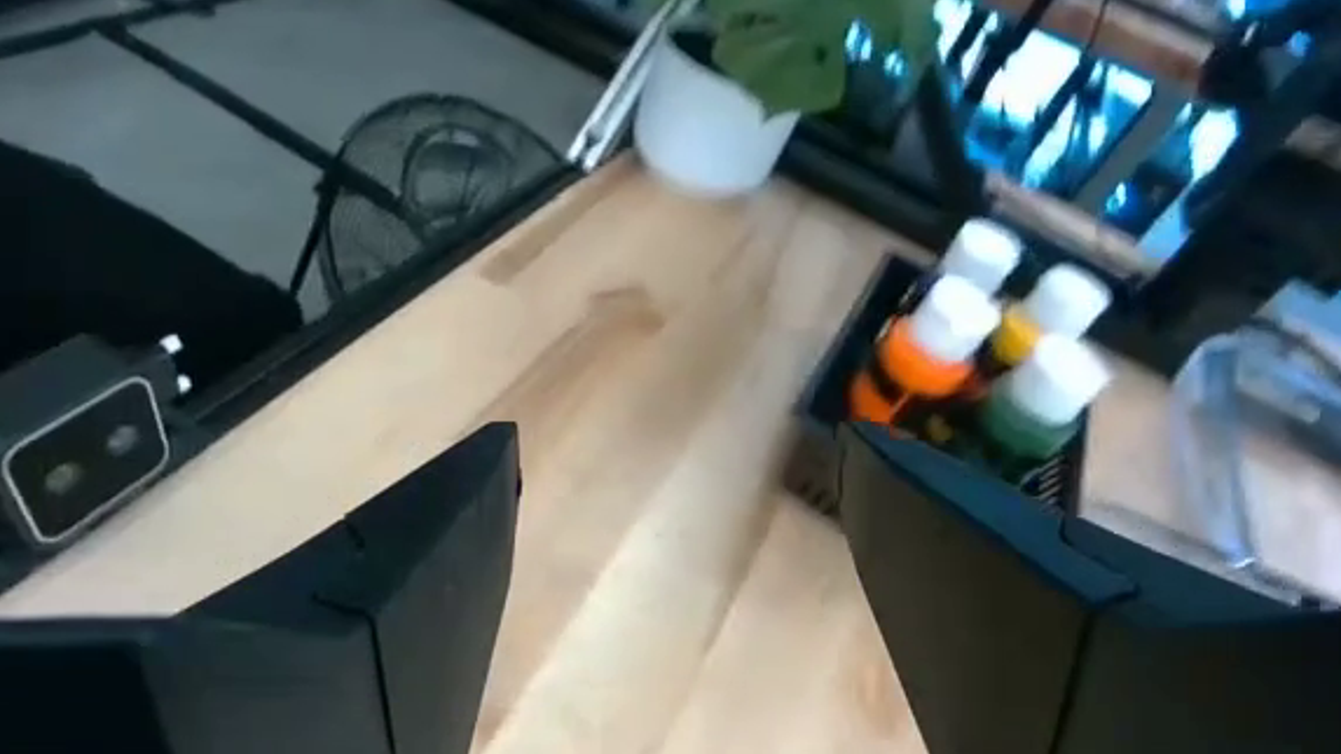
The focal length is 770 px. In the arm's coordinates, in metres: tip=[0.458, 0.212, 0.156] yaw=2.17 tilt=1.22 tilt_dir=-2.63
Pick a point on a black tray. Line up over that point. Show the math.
Black tray: at (822, 403)
Spot straight below the gripper: below the picture
Gap right in the picture: about 0.095 m
Gap up in the picture: about 0.136 m
Picture right, in the arm's axes = (cos(yaw), sin(yaw)) = (cos(2.17), sin(2.17)) = (-0.564, 0.826)
Picture up, in the arm's axes = (-sin(yaw), cos(yaw)) = (-0.826, -0.564)
Move = gap right * picture right + gap up * picture up = 0.095 * (-0.564, 0.826) + 0.136 * (-0.826, -0.564) = (-0.166, 0.002) m
New position = tip + move = (0.458, 0.212) + (-0.166, 0.002) = (0.292, 0.214) m
Length of the move = sqrt((-0.166)^2 + 0.002^2) = 0.166 m
Lined up already (within 0.02 m)? 0.166 >= 0.02, so no
